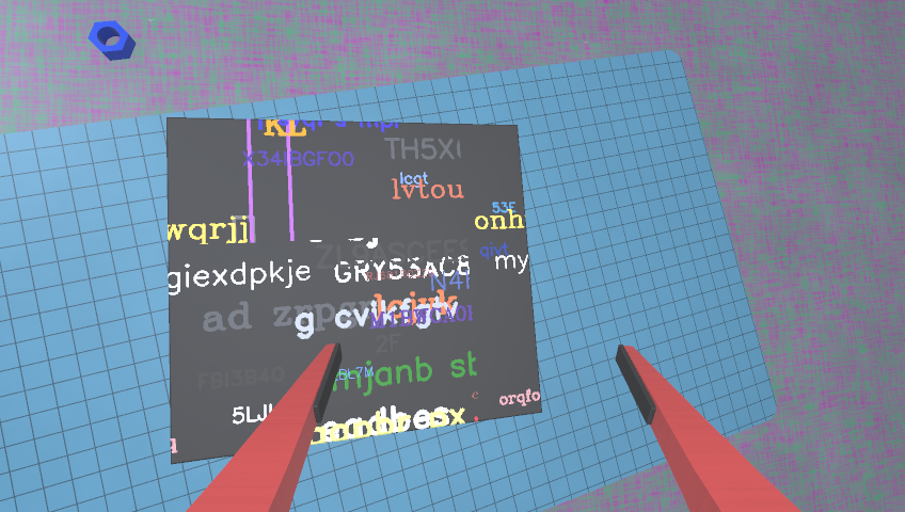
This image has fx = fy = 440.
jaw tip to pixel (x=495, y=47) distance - 272 mm
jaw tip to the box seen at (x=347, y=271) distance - 87 mm
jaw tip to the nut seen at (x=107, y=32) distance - 309 mm
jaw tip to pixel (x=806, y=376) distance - 374 mm
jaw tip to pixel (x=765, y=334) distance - 336 mm
